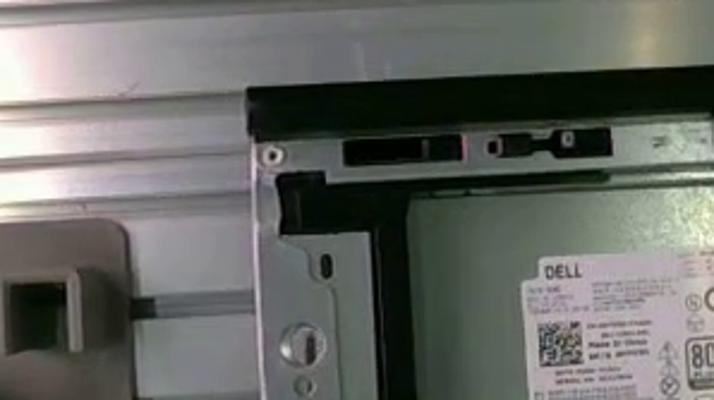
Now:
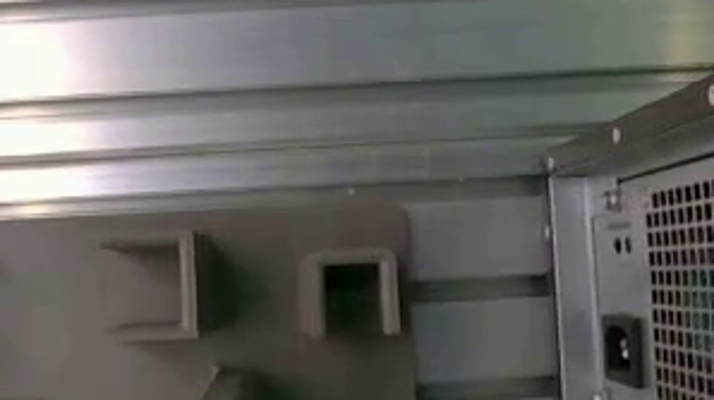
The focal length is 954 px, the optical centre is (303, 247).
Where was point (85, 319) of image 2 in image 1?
out of view
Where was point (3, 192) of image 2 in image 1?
out of view
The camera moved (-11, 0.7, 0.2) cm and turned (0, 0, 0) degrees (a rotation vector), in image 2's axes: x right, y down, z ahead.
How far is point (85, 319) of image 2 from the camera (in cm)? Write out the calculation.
Same point in image 1: out of view, so can't triangulate
Depth: about 36.6 cm
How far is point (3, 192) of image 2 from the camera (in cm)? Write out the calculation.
Same point in image 1: out of view, so can't triangulate
Depth: about 37.5 cm
